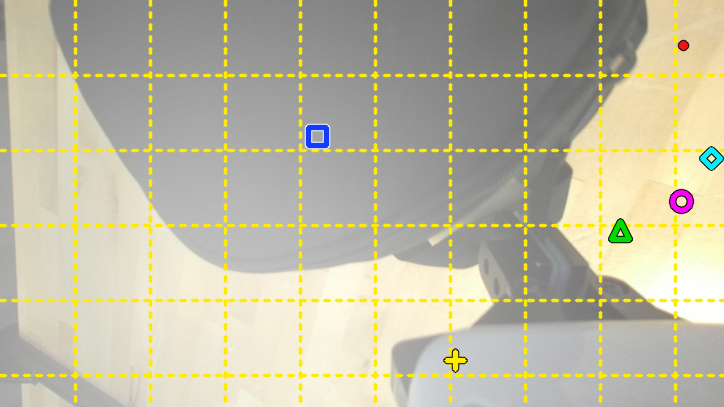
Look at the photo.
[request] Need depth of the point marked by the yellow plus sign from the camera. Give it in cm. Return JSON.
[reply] {"answer_cm": 7.4}
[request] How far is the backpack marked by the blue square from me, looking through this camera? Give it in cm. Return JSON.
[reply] {"answer_cm": 17.8}
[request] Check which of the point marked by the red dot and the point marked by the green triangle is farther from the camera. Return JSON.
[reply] {"answer": "point marked by the green triangle"}
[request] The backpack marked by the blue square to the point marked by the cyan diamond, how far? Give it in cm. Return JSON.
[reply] {"answer_cm": 20.9}
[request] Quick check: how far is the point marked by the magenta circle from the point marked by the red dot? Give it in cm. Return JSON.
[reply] {"answer_cm": 8.2}
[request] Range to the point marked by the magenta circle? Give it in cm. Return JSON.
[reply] {"answer_cm": 22.0}
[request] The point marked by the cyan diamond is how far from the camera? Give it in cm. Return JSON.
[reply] {"answer_cm": 21.1}
